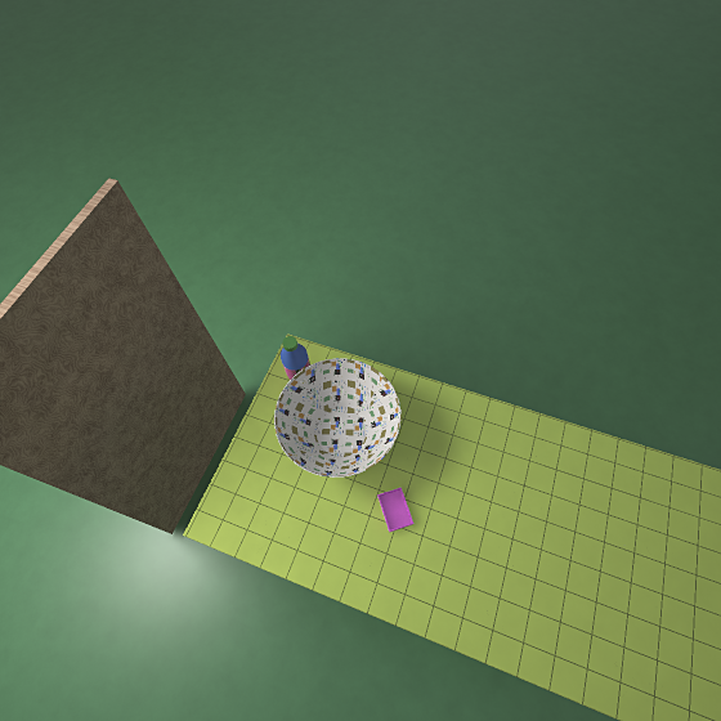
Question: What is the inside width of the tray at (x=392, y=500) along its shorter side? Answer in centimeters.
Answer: roughly 5 centimetres

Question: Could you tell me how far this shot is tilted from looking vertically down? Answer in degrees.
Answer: roughly 28 degrees

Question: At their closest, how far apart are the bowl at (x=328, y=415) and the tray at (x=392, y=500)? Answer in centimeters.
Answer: roughly 8 centimetres

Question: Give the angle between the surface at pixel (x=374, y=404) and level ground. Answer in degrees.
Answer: roughly 53 degrees

